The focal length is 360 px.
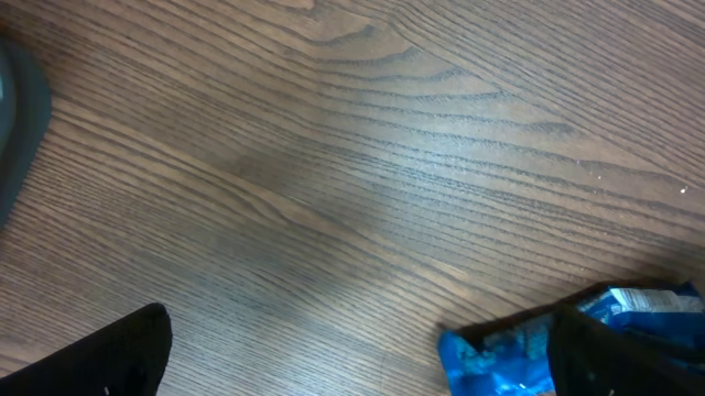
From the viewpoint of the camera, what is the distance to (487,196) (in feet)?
0.78

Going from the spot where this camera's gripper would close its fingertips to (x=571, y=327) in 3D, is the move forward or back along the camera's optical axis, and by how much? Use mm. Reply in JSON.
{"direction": "back", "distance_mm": 21}

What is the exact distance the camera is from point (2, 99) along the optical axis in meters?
0.18

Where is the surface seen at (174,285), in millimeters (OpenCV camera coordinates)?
(-121, 58, 238)

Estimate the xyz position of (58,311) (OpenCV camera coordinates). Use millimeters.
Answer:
(-200, 76, 238)

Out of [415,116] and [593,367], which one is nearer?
[593,367]

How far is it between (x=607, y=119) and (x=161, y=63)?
0.950 ft

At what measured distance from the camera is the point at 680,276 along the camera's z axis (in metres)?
0.25

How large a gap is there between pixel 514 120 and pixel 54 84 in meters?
0.29

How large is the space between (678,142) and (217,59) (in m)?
0.31

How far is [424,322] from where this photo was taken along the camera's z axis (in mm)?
248

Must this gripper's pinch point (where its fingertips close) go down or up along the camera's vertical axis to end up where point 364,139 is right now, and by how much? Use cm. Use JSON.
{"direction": "up", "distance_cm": 7.2}

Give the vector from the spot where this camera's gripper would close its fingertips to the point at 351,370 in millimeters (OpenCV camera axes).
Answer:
(-2, 87, 155)

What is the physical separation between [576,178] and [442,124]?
99mm

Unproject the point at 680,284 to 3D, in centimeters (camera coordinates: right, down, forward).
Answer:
(23.0, 6.0, 25.1)

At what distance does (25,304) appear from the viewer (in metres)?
0.24

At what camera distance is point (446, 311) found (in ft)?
0.81

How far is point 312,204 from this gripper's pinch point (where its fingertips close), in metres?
0.14

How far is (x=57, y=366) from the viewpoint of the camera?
0.06m

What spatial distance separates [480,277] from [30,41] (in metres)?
0.32

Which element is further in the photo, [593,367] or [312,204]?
[312,204]

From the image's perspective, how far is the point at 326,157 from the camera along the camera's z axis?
231mm

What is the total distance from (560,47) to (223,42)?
0.701 ft

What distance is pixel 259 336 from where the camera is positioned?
0.24 meters

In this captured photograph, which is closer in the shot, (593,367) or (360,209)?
(593,367)
